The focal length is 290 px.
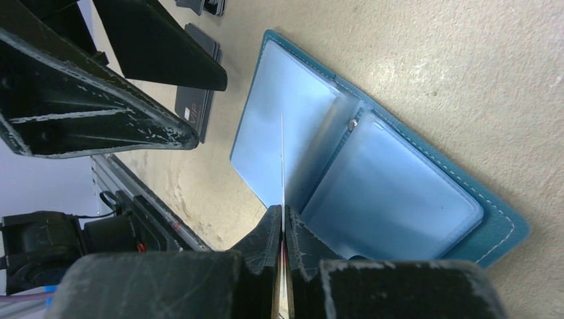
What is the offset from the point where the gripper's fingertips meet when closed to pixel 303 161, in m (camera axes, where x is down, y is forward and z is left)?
(-0.027, 0.004, -0.010)

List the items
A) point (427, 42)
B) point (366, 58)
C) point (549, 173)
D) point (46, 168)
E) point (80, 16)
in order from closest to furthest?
point (549, 173)
point (427, 42)
point (366, 58)
point (80, 16)
point (46, 168)

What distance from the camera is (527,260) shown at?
0.102 metres

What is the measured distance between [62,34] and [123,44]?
1.26 inches

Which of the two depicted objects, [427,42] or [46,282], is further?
[46,282]

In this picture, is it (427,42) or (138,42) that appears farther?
(138,42)

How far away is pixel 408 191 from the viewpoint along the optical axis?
11.7 cm

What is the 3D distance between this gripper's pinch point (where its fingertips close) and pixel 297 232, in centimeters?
4.8

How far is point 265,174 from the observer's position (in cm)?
17.5

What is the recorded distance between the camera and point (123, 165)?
48.6cm

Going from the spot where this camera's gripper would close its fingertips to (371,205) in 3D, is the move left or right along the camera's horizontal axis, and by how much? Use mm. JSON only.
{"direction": "right", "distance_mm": 40}

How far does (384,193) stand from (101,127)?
0.142 m

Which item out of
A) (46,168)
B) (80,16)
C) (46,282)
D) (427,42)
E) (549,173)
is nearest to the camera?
(549,173)

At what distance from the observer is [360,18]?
5.31 inches

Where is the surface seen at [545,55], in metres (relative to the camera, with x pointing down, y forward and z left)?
(-0.034, 0.091, -0.082)

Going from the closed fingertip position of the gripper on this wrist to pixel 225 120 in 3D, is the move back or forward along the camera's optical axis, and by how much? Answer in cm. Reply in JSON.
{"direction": "forward", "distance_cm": 8.3}

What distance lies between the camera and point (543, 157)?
95 millimetres

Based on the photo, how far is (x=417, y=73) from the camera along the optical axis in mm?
120

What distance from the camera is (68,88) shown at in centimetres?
13.0

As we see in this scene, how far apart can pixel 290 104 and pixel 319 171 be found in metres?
0.039

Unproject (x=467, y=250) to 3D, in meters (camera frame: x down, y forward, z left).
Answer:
(0.033, 0.107, -0.068)

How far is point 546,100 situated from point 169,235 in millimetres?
367

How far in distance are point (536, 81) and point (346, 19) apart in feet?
0.272

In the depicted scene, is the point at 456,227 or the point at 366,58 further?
the point at 366,58

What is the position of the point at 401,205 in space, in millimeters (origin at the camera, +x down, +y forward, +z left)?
(17, 119, -47)

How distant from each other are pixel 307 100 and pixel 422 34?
0.189ft

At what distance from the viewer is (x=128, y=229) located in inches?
15.83
